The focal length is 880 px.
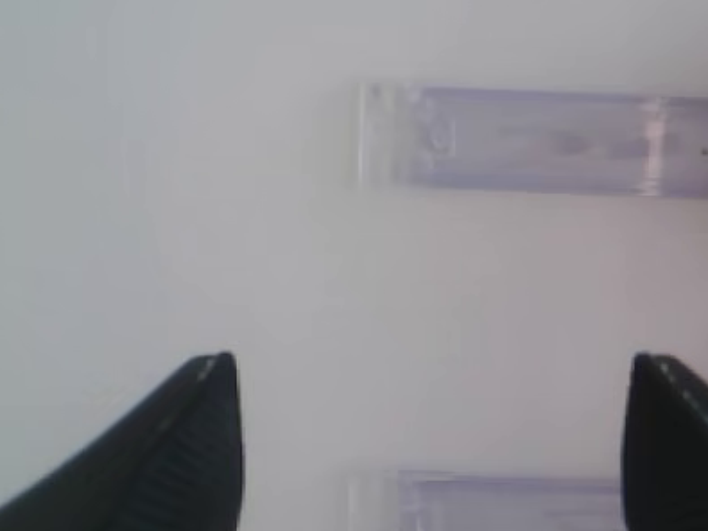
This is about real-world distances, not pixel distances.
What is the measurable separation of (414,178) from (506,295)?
5.3cm

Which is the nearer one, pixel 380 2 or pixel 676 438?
pixel 676 438

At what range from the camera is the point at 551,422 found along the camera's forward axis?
0.318m

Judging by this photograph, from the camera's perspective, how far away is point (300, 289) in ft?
1.032

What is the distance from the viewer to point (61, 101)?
1.006ft

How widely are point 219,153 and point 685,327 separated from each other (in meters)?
0.175

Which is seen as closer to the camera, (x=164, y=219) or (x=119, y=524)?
(x=119, y=524)

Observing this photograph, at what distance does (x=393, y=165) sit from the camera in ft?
0.995

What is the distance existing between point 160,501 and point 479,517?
0.252 m

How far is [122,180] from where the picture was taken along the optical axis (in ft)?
1.019

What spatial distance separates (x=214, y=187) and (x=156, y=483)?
22.4cm

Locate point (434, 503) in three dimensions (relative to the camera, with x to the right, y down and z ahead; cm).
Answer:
(3.0, 8.6, 32.7)

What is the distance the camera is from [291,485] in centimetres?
32.9

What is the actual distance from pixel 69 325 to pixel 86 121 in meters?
0.072

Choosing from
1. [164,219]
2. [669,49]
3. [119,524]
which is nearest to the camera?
[119,524]

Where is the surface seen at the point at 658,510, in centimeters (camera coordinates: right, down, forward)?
(3.6, 2.9, 10.5)

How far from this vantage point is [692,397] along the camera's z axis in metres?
0.098

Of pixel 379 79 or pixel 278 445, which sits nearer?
pixel 379 79

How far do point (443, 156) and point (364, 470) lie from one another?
0.117m

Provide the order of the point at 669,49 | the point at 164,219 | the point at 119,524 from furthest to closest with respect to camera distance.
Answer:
the point at 164,219 > the point at 669,49 > the point at 119,524

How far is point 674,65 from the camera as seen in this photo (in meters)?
0.289

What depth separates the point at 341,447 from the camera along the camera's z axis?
12.79 inches

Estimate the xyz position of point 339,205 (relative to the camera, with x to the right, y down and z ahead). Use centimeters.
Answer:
(-0.5, -2.1, 30.7)
